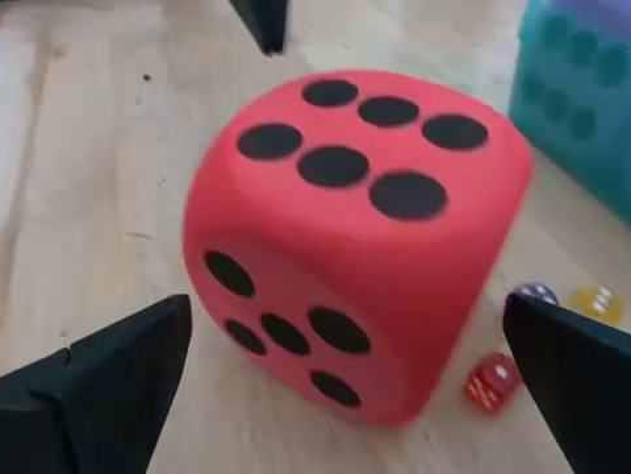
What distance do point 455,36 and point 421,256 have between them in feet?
1.09

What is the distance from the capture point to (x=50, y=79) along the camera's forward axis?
1.008 ft

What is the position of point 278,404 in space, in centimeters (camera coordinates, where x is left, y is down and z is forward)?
(1.3, 5.8, 14.5)

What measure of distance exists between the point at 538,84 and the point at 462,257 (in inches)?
7.25

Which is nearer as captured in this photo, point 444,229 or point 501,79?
point 444,229

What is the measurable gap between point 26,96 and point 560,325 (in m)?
0.34

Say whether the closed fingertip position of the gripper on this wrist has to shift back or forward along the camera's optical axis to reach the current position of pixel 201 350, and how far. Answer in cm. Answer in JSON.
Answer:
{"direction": "forward", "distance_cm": 5.0}

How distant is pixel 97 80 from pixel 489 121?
0.29 metres

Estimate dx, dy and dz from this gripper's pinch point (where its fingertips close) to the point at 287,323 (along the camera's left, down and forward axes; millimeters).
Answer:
(16, 3, 0)

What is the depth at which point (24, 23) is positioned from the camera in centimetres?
38.3

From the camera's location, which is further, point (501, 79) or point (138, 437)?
point (501, 79)

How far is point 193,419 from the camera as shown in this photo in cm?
14.2

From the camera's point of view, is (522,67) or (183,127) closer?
(522,67)

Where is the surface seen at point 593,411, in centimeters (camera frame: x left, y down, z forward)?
(-5.1, 3.2, 7.8)

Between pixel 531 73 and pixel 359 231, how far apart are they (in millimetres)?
196

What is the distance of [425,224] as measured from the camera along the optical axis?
0.09 metres

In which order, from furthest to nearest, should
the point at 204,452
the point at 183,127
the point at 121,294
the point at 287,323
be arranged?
the point at 183,127
the point at 121,294
the point at 204,452
the point at 287,323

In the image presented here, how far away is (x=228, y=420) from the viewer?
0.465 feet

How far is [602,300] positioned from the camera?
0.17 m

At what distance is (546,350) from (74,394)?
0.293ft

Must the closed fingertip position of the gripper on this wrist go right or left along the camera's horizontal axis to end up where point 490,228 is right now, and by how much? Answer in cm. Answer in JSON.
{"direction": "right", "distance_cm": 2.8}

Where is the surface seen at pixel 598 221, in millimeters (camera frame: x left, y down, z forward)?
(-136, -7, 206)

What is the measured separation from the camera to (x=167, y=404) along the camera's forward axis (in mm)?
93

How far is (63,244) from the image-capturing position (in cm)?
19.6

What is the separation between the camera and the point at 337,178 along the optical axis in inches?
3.81

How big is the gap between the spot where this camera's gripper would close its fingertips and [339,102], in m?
0.06

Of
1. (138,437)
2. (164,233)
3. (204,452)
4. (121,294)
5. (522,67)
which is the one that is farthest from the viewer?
(522,67)
